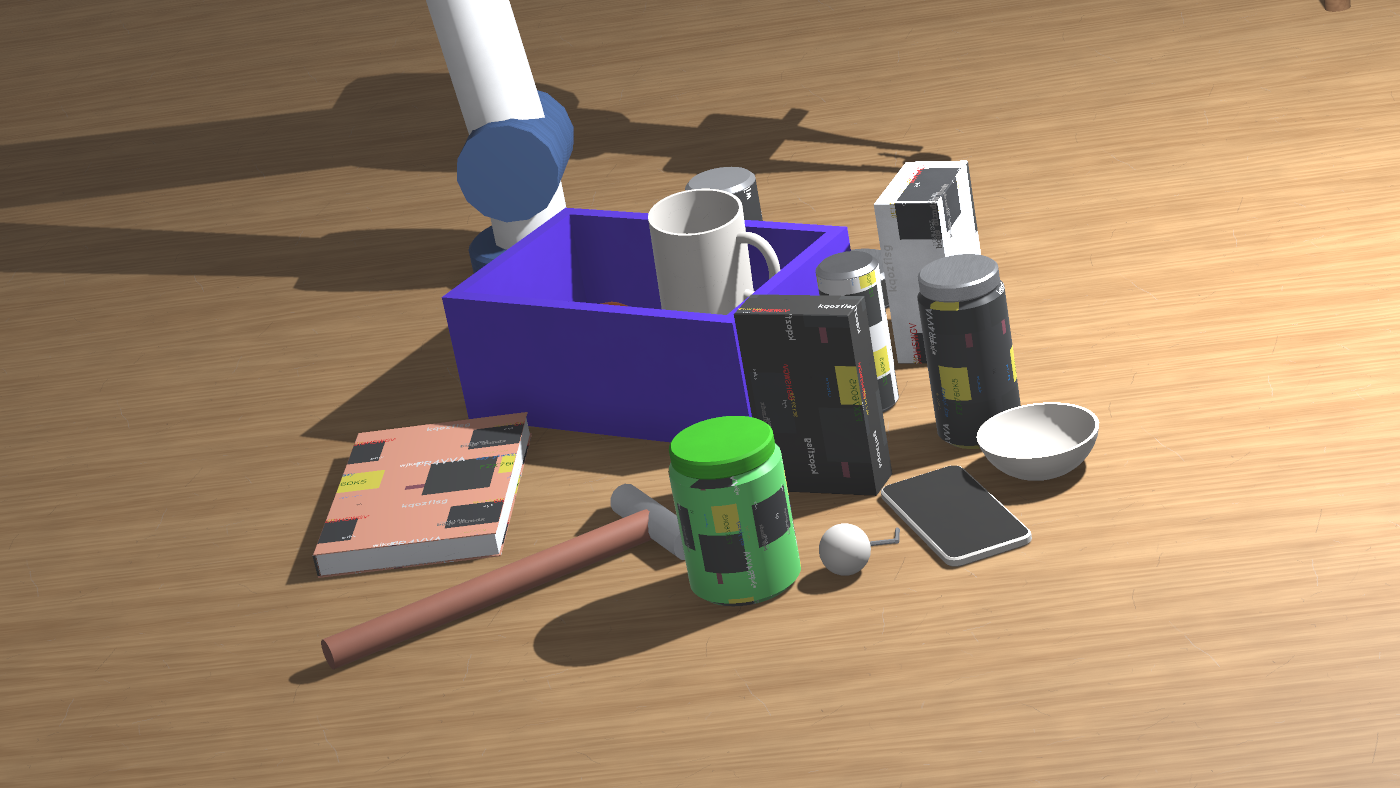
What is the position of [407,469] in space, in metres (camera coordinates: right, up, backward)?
(-0.249, -0.064, -2.557)

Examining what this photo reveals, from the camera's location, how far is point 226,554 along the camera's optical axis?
251.7 cm

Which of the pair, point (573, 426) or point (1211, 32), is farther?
point (1211, 32)

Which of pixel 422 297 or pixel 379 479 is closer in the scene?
pixel 379 479

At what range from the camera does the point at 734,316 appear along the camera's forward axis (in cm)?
239.0

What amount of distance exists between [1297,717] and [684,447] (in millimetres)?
513

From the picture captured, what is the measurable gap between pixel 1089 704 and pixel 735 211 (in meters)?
0.694

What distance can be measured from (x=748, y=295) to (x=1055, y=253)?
350 mm

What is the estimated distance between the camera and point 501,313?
2.604 meters

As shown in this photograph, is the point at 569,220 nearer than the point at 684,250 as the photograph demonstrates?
No

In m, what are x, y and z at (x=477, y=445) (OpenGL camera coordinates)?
(-0.191, -0.044, -2.577)

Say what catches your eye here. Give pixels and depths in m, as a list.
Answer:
- book (425, 496): 2.503 m
- box (816, 389): 2.390 m

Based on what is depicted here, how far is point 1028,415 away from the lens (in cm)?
243.9

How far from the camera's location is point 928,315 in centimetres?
241.9

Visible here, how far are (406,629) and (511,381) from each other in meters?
0.379

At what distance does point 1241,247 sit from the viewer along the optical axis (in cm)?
273.8

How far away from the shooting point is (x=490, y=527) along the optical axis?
243.1 centimetres

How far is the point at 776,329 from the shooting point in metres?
2.379
